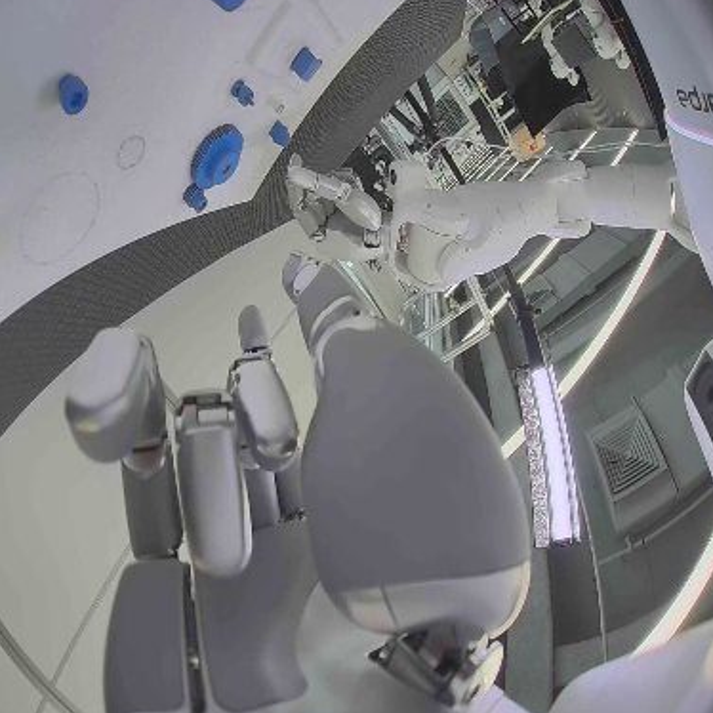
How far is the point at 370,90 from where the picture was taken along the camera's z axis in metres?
0.40

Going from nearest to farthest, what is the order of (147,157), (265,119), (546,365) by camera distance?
(147,157) → (265,119) → (546,365)

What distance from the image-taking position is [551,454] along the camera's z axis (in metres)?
0.54

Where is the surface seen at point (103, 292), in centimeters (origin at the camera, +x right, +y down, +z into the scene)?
(-27.4, -6.0, 19.2)

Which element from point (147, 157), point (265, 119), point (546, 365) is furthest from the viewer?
point (546, 365)

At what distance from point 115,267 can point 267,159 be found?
24.5 centimetres

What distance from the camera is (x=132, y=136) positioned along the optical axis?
0.359 feet

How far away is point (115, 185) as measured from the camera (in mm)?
124

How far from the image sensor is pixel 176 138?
15.0 centimetres

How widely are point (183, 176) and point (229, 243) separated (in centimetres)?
28.8

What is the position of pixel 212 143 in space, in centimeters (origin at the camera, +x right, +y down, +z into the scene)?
(-12.9, -16.3, 18.6)

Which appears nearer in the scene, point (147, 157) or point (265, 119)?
point (147, 157)

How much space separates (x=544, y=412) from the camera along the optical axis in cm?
58.1

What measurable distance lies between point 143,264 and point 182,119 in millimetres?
168

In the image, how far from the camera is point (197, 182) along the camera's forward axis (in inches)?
8.04

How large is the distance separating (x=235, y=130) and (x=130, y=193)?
0.12 meters

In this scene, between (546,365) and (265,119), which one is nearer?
(265,119)

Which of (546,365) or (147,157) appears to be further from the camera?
(546,365)

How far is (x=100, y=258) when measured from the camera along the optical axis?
0.512 ft

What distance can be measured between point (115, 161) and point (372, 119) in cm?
61.5

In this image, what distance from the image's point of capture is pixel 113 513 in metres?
0.69

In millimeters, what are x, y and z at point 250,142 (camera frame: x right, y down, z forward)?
(-121, -210, 254)

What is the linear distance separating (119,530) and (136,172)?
122.5cm
